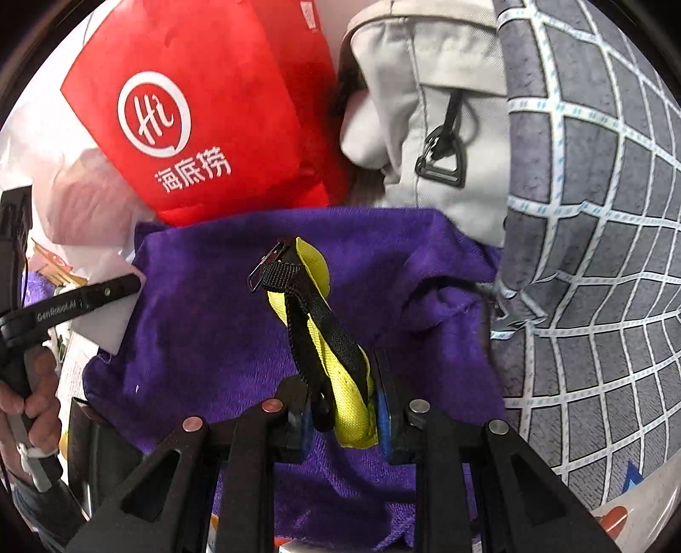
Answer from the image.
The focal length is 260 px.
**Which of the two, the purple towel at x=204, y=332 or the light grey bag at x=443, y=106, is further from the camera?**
The purple towel, by depth.

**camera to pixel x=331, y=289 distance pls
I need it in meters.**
0.191 m, roughly.

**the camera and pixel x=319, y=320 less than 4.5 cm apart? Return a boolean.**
False

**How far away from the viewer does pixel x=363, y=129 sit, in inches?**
Approximately 6.4 in.

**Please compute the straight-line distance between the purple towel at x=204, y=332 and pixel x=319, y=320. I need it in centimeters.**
I get 15.4 cm.

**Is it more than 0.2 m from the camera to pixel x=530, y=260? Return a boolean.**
False

